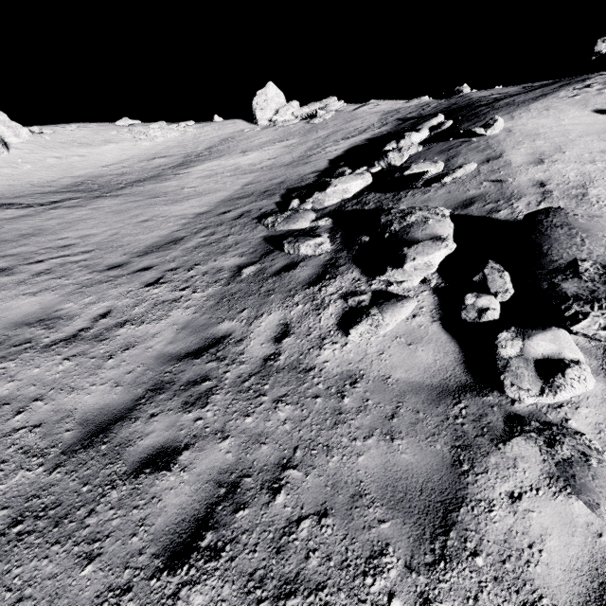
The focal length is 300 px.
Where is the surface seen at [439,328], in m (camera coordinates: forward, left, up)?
(4.30, -1.94, -0.36)

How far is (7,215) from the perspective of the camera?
14.5 meters

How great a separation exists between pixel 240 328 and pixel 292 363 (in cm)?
129

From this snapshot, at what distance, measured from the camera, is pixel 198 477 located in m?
3.26

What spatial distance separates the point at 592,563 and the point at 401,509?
4.49 feet

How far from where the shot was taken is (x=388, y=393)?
12.4 ft

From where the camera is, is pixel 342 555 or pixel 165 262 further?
pixel 165 262

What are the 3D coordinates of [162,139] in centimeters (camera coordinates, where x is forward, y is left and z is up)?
(2891, 1341, 1558)

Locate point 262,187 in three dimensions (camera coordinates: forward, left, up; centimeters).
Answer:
(1322, 176, 502)

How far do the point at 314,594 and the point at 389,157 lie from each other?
10.4 m

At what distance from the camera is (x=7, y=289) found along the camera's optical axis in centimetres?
789

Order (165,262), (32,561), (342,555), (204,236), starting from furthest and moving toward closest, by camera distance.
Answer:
(204,236) → (165,262) → (32,561) → (342,555)

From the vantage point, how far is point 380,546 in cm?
249

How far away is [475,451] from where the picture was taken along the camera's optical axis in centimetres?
301

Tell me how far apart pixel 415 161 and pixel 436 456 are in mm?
9006

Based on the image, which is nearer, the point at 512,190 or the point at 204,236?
the point at 512,190

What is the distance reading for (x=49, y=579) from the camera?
8.82 feet

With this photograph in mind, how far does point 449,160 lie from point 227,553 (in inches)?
388

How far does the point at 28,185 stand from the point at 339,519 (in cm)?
2700

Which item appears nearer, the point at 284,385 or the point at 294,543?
the point at 294,543

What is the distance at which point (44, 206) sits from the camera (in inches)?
607

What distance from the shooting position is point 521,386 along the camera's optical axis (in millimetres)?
3338

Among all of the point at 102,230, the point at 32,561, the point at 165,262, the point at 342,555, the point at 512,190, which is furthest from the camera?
the point at 102,230
